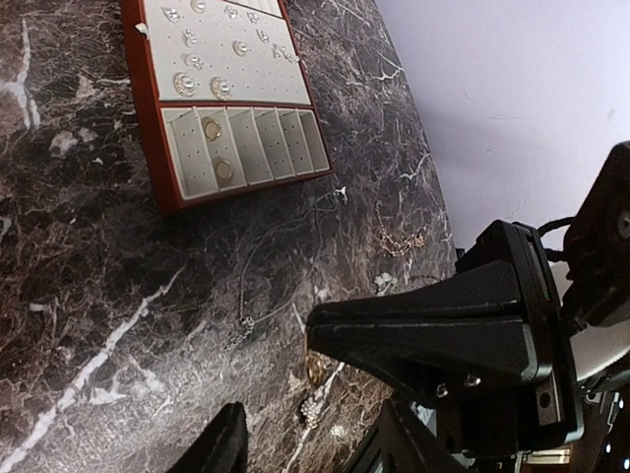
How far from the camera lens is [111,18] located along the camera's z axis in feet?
0.521

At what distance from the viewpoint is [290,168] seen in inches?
9.61

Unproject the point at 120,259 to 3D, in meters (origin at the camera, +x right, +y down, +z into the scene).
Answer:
(-0.097, 0.011, 0.158)

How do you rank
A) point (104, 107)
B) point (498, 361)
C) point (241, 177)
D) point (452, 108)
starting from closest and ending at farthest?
1. point (498, 361)
2. point (104, 107)
3. point (241, 177)
4. point (452, 108)

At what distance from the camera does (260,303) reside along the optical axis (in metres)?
0.231

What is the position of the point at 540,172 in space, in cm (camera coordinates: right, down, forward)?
(47.9, -13.3, 56.9)

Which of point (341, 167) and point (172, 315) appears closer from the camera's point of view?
point (172, 315)

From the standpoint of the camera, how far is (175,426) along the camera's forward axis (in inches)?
6.46

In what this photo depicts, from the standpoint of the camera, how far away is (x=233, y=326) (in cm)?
21.0

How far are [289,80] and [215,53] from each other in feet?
0.252

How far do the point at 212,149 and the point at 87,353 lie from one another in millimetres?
132

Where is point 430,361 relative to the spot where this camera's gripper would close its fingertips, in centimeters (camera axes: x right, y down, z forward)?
(4.1, -1.1, 1.5)

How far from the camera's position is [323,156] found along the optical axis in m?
0.278

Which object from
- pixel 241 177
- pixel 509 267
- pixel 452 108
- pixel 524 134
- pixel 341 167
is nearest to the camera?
pixel 509 267

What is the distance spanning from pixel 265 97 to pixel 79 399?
0.737ft

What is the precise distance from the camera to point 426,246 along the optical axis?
50.8 centimetres

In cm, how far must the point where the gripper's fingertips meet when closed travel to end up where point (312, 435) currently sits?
19.2

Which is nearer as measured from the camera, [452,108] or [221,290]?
[221,290]

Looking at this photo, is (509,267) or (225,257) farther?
(225,257)

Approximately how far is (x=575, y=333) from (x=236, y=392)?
0.196 meters

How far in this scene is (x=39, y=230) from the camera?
0.412 feet

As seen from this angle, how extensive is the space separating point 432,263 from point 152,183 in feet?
1.499

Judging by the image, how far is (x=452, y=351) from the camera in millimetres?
103

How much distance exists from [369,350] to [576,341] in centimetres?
9.7

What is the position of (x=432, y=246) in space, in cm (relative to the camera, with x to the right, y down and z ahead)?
(20.8, 1.5, 53.3)

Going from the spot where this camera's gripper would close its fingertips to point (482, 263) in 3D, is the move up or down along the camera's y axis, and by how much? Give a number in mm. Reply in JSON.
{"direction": "up", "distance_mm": 42}

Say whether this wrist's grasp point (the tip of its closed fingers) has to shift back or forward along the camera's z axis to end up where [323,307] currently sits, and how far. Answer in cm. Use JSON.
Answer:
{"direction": "forward", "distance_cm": 2.7}
